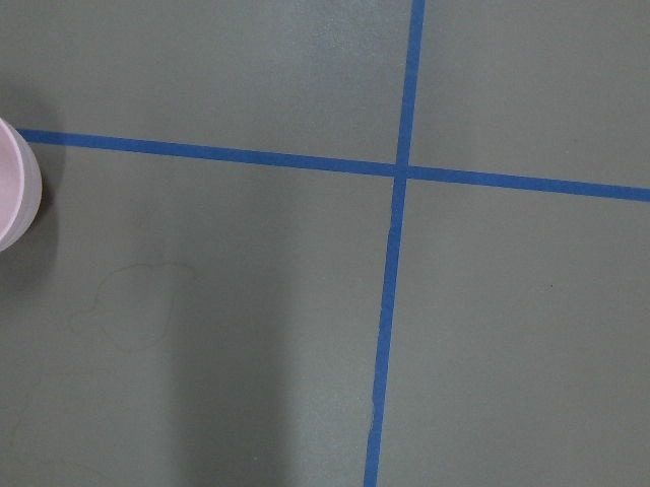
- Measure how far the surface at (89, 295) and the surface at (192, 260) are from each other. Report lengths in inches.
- About 3.4 in apart.
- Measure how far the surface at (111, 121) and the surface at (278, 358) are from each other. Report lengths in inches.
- About 9.2 in apart.
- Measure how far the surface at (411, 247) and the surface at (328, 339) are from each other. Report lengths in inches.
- About 3.9 in apart.
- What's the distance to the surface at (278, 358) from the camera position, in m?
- The camera is 0.371 m from the surface at (278, 358).
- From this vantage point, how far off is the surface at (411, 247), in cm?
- 37.1 cm, roughly.
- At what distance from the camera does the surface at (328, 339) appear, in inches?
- Estimated at 14.6 in.
